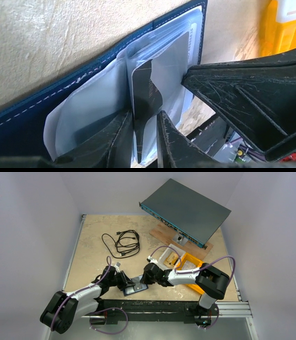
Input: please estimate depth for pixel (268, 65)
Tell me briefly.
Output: Roughly 16.1 centimeters from the viewpoint.
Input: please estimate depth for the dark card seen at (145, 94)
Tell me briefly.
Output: Roughly 14.0 centimeters from the viewpoint.
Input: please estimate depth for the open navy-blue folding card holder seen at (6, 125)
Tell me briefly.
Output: Roughly 9.1 centimeters from the viewpoint.
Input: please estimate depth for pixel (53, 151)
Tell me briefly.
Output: Roughly 11.1 centimeters from the viewpoint.
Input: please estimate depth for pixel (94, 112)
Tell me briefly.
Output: Roughly 12.5 centimeters from the viewpoint.
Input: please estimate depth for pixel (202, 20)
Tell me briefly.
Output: Roughly 17.6 centimeters from the viewpoint.
